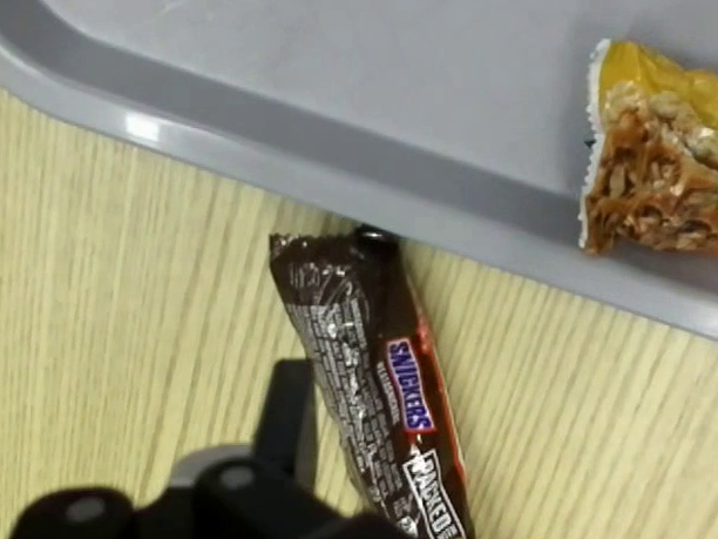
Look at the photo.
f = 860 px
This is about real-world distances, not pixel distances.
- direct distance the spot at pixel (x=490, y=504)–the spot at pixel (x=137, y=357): 0.122 meters
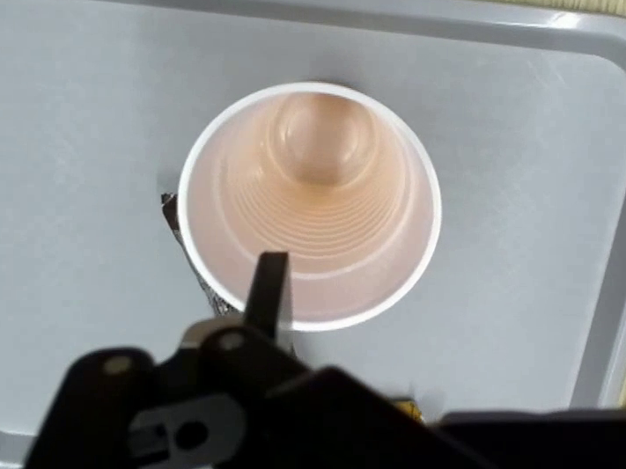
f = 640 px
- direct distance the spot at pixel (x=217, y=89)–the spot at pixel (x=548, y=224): 0.194 meters
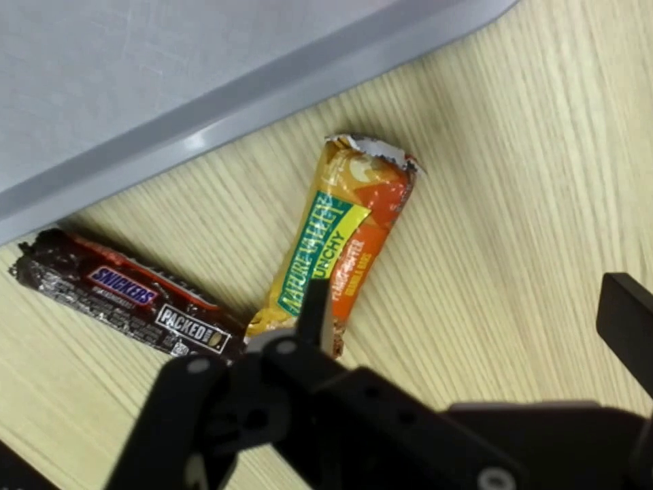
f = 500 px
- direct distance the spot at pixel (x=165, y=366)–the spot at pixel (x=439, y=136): 0.158 meters
